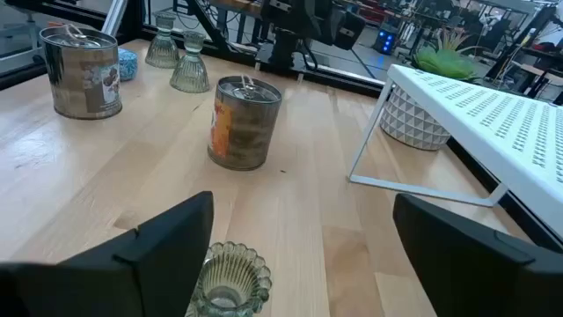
what is distance of pixel x=154, y=24 to the camera
[meters] Roughly is fine. Just the number. 0.70
Does pixel x=60, y=207 appear deeper in the image than pixel x=177, y=280? Answer yes or no. yes
How much distance separates the camera from pixel x=528, y=241? [meters] Roughly is fine. Just the number. 0.36
What's the camera depth reading for pixel x=251, y=144? [meters] Roughly is fine. Just the number. 0.33
Camera distance of pixel x=514, y=240? [meters] Roughly is fine. Just the number. 0.07
What's the z-distance of pixel x=412, y=207 from the camera? [meters] Roughly is fine. Just the number. 0.09
If I drew a straight line from pixel x=177, y=280 to pixel x=412, y=207, how long would it be? [meters] Roughly is fine. Just the number. 0.08
